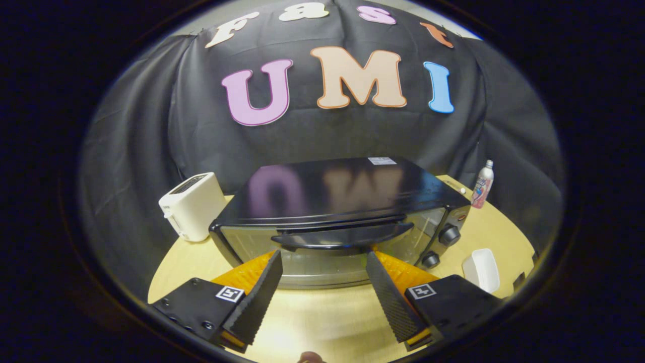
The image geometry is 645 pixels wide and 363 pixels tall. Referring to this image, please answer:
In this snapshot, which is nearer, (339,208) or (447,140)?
(339,208)

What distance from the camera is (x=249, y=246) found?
0.153 m

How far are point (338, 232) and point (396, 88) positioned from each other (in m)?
0.643

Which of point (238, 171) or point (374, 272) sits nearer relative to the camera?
point (374, 272)

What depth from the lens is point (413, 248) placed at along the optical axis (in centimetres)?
18.9

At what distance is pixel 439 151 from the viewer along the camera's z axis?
2.076 ft

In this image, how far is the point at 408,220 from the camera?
0.152 m

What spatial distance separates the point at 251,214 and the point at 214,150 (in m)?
0.582

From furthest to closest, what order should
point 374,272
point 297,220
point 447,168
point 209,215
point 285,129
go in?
1. point 447,168
2. point 285,129
3. point 209,215
4. point 297,220
5. point 374,272

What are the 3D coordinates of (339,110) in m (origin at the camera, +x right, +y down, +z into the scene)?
(0.047, -0.310, 0.518)

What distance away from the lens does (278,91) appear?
0.460 meters

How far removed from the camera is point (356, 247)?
0.128 metres

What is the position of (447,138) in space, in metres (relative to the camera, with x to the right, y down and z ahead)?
(0.579, -0.272, 0.599)

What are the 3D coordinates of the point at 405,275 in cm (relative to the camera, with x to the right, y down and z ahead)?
(5.4, 6.9, 8.9)

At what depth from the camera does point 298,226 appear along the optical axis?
143 mm

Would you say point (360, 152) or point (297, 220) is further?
point (360, 152)

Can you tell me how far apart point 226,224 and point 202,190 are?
0.318 meters

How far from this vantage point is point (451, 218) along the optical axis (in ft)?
0.520

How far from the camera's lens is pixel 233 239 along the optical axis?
147 millimetres

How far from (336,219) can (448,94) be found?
2.762 ft

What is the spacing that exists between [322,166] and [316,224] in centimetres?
16.7

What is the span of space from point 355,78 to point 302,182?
1.666ft

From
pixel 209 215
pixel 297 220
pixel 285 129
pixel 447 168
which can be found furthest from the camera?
pixel 447 168
